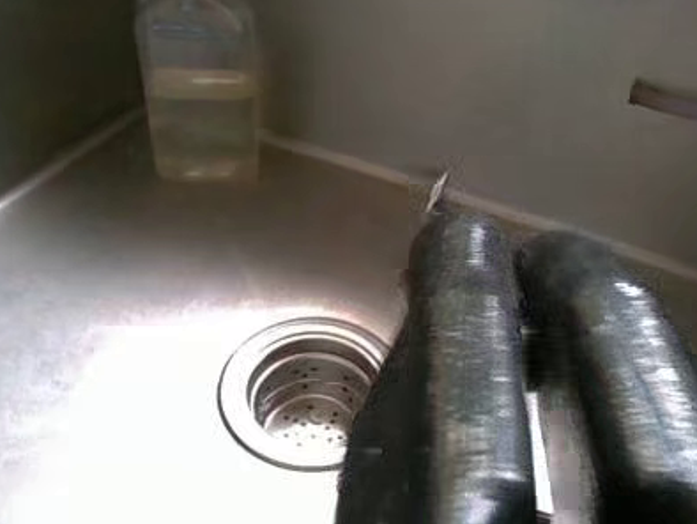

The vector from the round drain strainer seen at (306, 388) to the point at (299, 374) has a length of 1.0 cm.
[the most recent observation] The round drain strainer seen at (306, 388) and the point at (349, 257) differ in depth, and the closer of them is the round drain strainer seen at (306, 388).
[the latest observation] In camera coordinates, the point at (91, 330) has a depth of 43.4 cm.
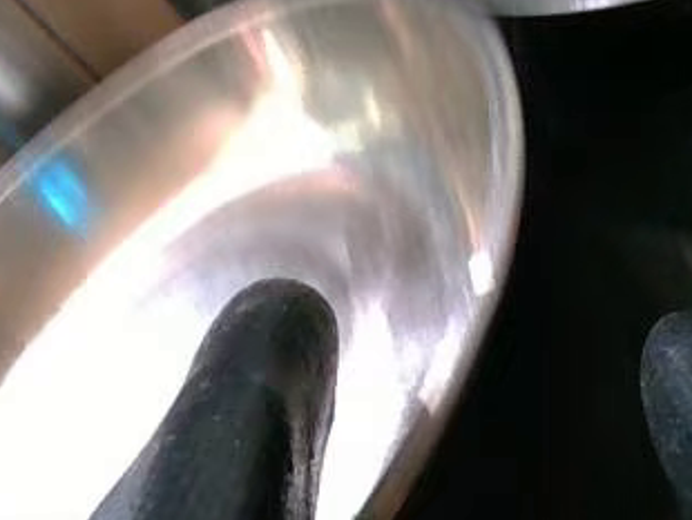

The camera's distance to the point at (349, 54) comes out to 17.8 cm.
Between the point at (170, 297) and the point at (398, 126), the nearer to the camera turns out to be the point at (398, 126).
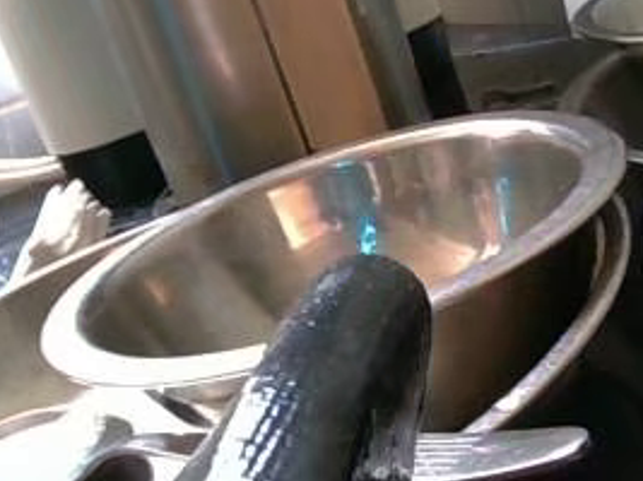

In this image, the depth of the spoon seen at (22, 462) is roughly 22.9 cm.
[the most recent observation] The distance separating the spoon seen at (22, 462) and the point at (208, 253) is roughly 6.3 cm.
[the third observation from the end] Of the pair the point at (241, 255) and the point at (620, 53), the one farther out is the point at (241, 255).
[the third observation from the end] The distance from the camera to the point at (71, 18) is 49.2 cm.
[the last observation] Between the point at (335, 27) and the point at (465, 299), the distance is 22.5 cm.
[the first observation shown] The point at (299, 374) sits 42.4 cm from the camera.
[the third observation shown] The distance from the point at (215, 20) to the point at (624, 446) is 24.6 cm.
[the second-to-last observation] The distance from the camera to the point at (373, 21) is 16.9 cm.
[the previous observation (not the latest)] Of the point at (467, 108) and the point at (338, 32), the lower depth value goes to the point at (467, 108).
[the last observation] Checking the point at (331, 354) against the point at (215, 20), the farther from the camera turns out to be the point at (215, 20).
